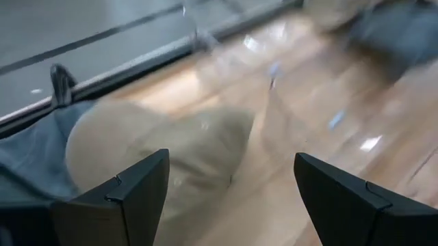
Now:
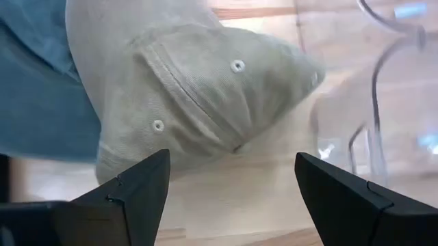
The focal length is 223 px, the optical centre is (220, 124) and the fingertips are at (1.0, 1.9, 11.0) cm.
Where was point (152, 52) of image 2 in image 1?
[149, 145]
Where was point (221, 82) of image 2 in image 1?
[202, 138]
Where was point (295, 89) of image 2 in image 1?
[243, 125]
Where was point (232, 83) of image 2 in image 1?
[209, 135]
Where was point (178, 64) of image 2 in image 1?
[169, 141]
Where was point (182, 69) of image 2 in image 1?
[172, 142]
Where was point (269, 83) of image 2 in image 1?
[228, 127]
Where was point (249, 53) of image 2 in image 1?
[207, 118]
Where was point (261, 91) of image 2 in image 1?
[226, 134]
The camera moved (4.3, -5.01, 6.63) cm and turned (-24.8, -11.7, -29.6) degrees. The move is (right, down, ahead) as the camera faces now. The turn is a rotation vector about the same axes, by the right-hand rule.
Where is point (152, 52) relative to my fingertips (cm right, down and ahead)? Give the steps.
Match in image 1: (149, 145)
Lens distortion: small
With the camera's turn undone = (149, 145) rotated by (24.8, 11.7, 29.6) degrees = (216, 22)
Disparity in x = 216 − 152 = 64 px
Pixels from centre = 216 − 220 = -4 px
Depth = (focal length × move right − pixels from centre × move ahead) / disparity = (223 × 4.3 − (-4) × 6.63) / 64 = (958.9 − (-26.52)) / 64 = 985.42 / 64 = 15.4 cm
Right of the camera ≈ -4.8 cm
Down from the camera ≈ -5.1 cm
Offset = (right, down, depth) − fingertips = (-4.8, -5.1, 15.4) − (1.0, 1.9, 11.0) = (-5.8, -7.0, 4.4) cm
Between the fingers? no
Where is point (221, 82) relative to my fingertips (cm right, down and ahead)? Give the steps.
Match in image 1: (202, 138)
Lens distortion: small
With the camera's turn undone = (202, 138) rotated by (24.8, 11.7, 29.6) degrees = (268, 42)
Disparity in x = 268 − 221 = 47 px
Pixels from centre = 268 − 220 = 48 px
Depth = (focal length × move right − pixels from centre × move ahead) / disparity = (223 × 4.3 − 48 × 6.63) / 47 = (958.9 − 318.24) / 47 = 640.66 / 47 = 13.6 cm
Right of the camera = (x − centre x) × depth / focal length = (221 − 220) × 13.6 / 223 = 0.1 cm
Down from the camera = (y − centre y) × depth / focal length = (82 − 124) × 13.6 / 223 = -2.6 cm
Offset = (right, down, depth) − fingertips = (0.1, -2.6, 13.6) − (1.0, 1.9, 11.0) = (-0.9, -4.5, 2.6) cm
Between the fingers? no
